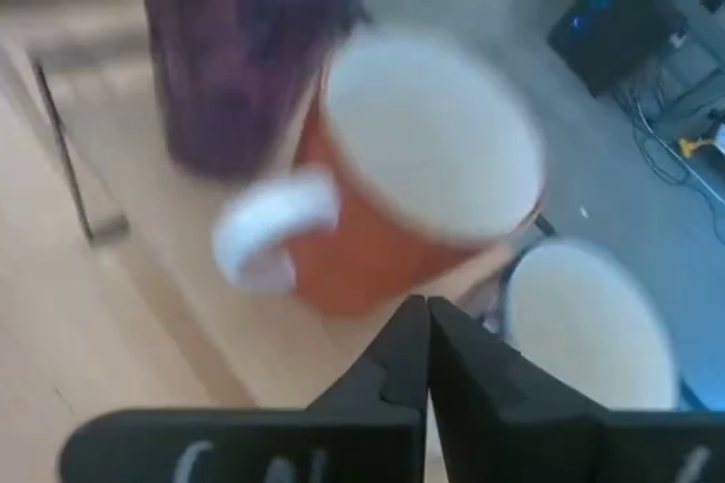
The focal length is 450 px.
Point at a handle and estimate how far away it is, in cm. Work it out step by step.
Position in the image: (290, 207)
Edge pixels: (233, 284), (316, 166)
Span in the image = √((316 − 233)² + (284 − 166)²) = 144 px
Actual span ≈ 5.1 cm
Depth = focal length × actual span / span in the image = 450 × 5.1 / 144 = 15.9 cm
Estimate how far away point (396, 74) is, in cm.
17.6
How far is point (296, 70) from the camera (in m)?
0.187
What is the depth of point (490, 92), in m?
0.188
